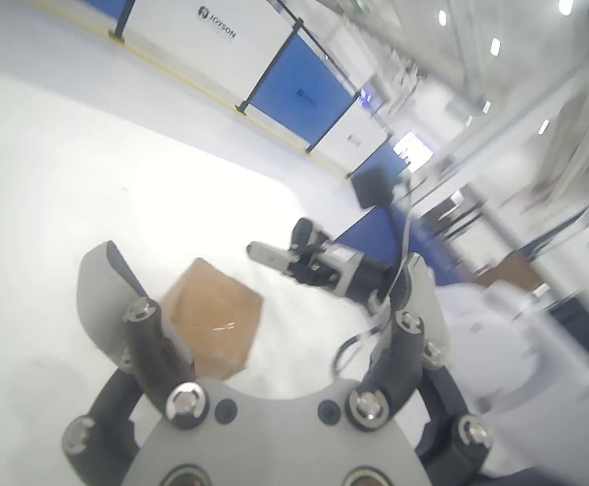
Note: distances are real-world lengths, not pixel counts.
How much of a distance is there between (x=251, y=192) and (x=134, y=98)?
6.182 feet

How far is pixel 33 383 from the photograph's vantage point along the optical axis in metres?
0.151

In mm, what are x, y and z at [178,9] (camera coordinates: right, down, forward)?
(-1088, -2207, 2102)

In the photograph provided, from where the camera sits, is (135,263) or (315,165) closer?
(135,263)

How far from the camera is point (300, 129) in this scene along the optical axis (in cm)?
372.4

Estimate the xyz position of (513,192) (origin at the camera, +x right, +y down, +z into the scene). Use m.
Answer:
(5.356, -1.230, 5.973)

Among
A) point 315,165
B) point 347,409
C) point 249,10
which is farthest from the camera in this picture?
point 315,165

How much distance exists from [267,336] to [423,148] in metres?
6.782

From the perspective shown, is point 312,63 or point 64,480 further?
point 312,63

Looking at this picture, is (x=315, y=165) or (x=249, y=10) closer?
(x=249, y=10)

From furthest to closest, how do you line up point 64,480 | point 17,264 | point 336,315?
point 336,315
point 17,264
point 64,480

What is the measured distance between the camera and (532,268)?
595 mm

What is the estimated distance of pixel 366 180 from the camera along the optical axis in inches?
8.71

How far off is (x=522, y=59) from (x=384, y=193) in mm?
6815

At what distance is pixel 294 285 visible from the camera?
1.497 feet

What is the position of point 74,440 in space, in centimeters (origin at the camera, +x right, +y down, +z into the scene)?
(-6.1, 5.5, 5.8)

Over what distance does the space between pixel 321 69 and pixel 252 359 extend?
144.55 inches

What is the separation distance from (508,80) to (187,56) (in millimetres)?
6093

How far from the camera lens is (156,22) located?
2129 mm

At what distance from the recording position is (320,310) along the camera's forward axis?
1.526ft

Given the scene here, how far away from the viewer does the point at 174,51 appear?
2.384 metres

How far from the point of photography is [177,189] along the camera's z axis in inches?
15.51

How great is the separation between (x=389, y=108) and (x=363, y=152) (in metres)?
2.638
